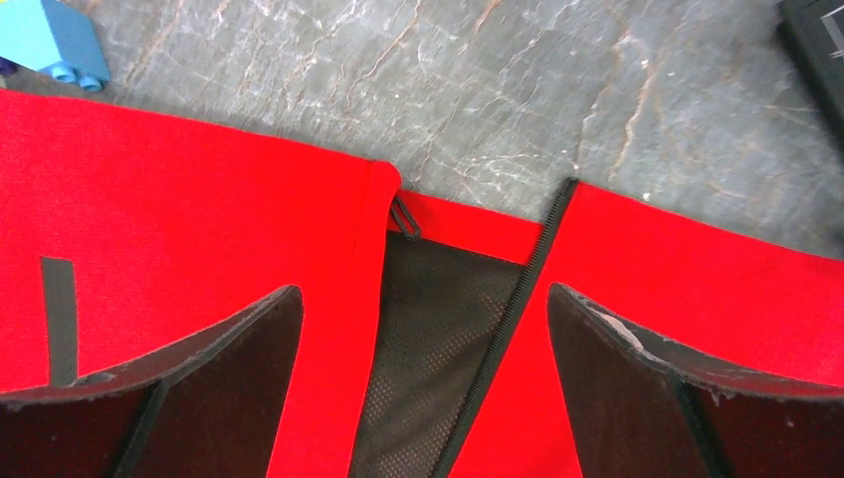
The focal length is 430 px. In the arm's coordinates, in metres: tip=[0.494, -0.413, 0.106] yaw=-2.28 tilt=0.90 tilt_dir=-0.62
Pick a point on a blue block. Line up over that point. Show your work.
Blue block: pixel (48, 37)
Where the gripper would land: (442, 277)
Error right in the image ≈ -0.195 m
Error up in the image ≈ 0.123 m
Image right, in the arm's axes = (cos(yaw), sin(yaw)) = (cos(-2.28), sin(-2.28)) = (-0.651, -0.759)
Image up, in the arm's axes = (-sin(yaw), cos(yaw)) = (0.759, -0.651)
Move = error right * image right + error up * image up = -0.195 * (-0.651, -0.759) + 0.123 * (0.759, -0.651) = (0.220, 0.068) m
New position = tip + move = (0.494, -0.413) + (0.220, 0.068) = (0.714, -0.345) m
Length of the move = sqrt(0.220^2 + 0.068^2) = 0.230 m
Already lined up (within 0.02 m)? 0.230 >= 0.02, so no
